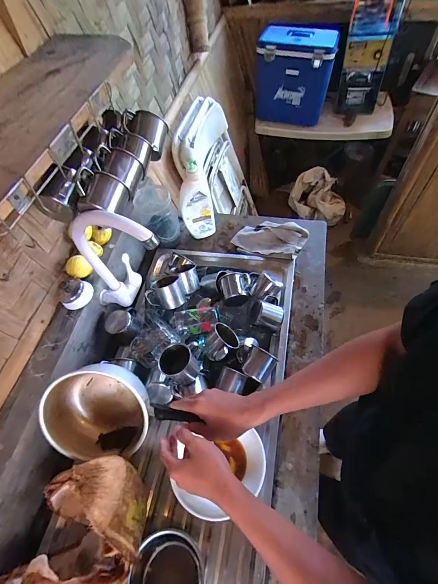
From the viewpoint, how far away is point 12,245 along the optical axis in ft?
1.927

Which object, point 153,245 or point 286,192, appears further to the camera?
point 286,192

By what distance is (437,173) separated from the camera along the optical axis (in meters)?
1.261

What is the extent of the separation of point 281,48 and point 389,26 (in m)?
0.527

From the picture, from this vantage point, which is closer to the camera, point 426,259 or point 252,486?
point 252,486

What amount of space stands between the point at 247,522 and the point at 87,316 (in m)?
0.512

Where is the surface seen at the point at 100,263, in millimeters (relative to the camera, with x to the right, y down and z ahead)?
(-238, -55, 599)

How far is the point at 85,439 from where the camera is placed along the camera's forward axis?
1.859ft

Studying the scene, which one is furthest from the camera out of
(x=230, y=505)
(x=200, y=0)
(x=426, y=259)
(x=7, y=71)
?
(x=426, y=259)

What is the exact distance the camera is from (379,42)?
1.436 meters

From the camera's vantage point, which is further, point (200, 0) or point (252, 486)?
point (200, 0)

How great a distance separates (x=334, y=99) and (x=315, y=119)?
1.117 ft

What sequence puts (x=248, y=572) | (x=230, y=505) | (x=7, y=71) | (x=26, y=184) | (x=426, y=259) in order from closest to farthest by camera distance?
(x=230, y=505) → (x=26, y=184) → (x=248, y=572) → (x=7, y=71) → (x=426, y=259)

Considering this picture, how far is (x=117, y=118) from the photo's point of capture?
58.3 cm

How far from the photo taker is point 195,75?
1.269 meters

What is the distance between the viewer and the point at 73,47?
629 millimetres

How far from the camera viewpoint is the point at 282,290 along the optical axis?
71.8 cm

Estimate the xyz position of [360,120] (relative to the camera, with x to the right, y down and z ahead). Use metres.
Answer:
(0.760, -0.905, 1.571)

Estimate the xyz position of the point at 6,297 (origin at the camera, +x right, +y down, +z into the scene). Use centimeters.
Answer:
(-40.8, 1.4, 57.4)

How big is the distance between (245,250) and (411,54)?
187.1 cm

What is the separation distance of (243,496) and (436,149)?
1.473m

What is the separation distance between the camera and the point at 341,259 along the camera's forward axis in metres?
1.824

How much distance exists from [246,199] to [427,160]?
811 mm
